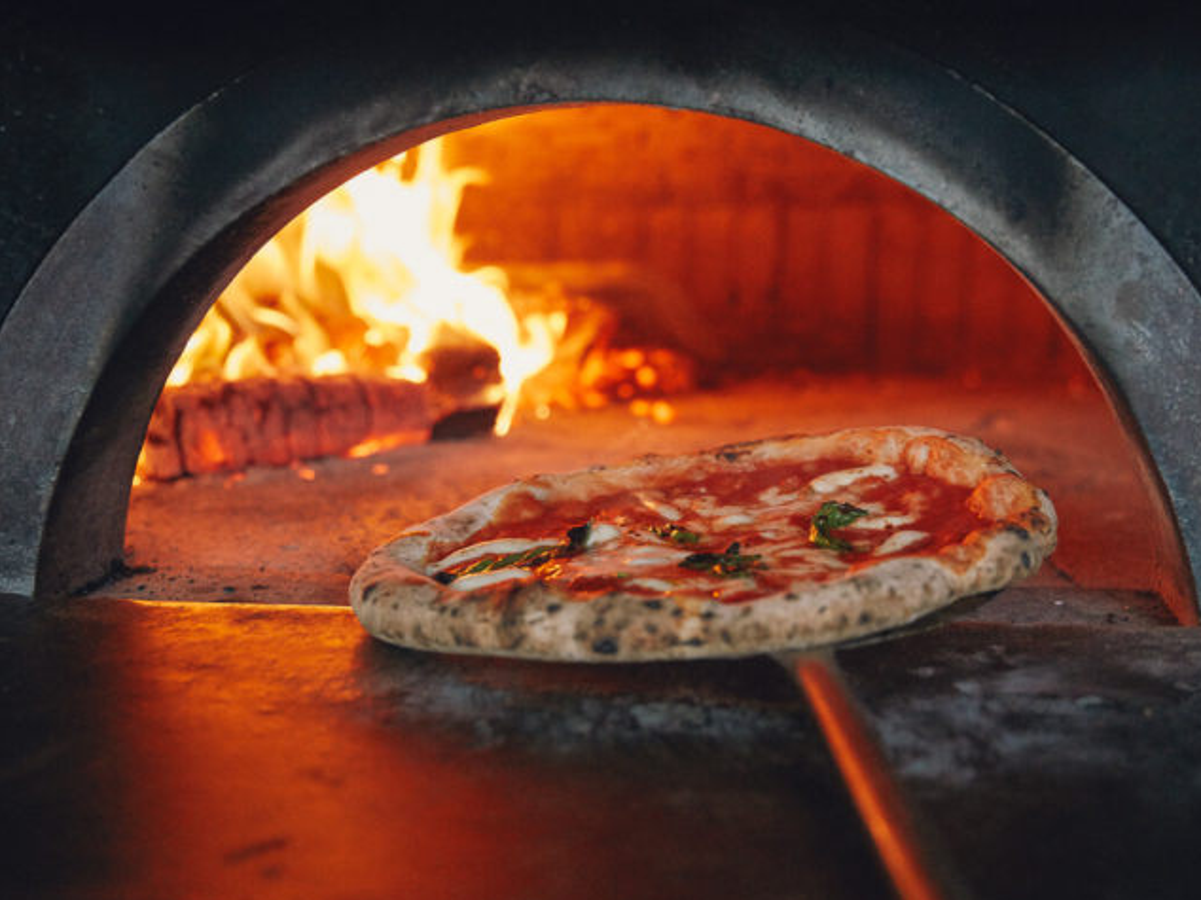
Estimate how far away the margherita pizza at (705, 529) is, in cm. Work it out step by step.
Opposite edges: (349, 600), (1056, 511)
Physical span: about 32.4 cm
Span in pixels = sqrt((1056 - 349)^2 + (600 - 511)^2) = 713 px
Focal length: about 1530 px
Distance = focal length * physical span / span in pixels = 1530 * 32.4 / 713 = 69.5 cm
